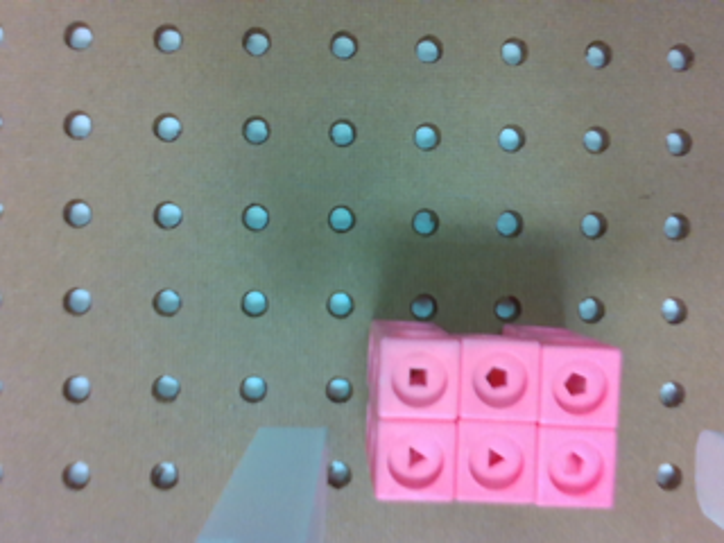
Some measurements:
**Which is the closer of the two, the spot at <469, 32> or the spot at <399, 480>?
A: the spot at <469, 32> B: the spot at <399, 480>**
B

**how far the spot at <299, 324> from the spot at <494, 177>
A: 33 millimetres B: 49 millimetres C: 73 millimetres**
C

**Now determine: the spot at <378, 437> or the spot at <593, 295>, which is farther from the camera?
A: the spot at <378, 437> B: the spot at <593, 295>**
B

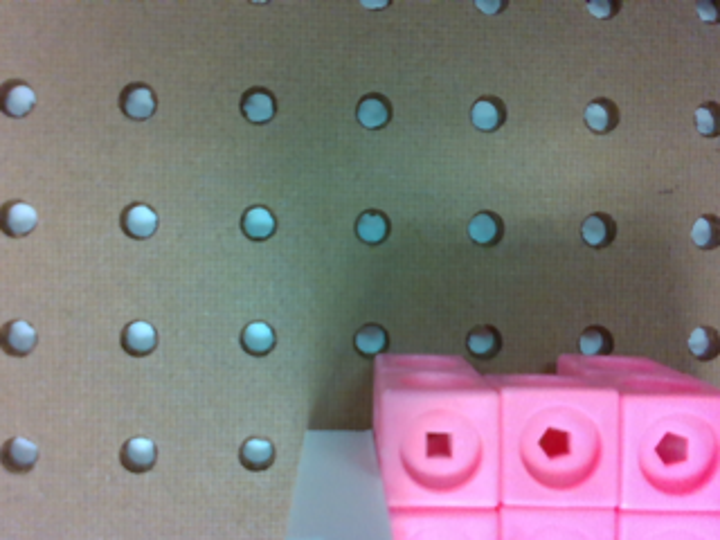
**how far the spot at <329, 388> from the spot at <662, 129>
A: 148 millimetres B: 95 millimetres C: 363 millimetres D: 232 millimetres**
B

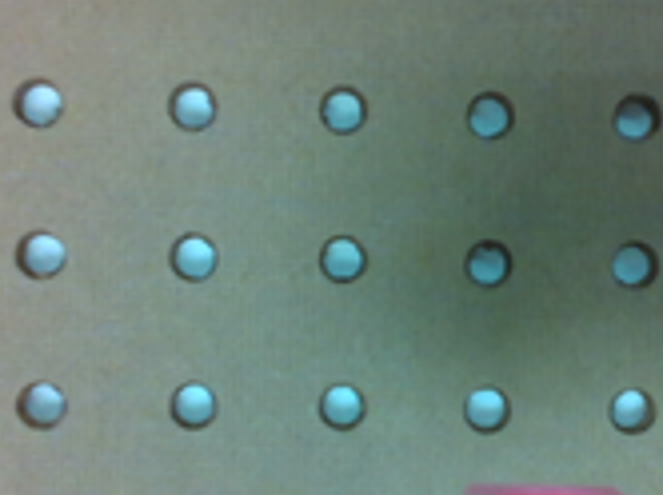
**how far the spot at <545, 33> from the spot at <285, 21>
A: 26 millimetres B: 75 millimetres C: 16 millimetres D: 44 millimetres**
D

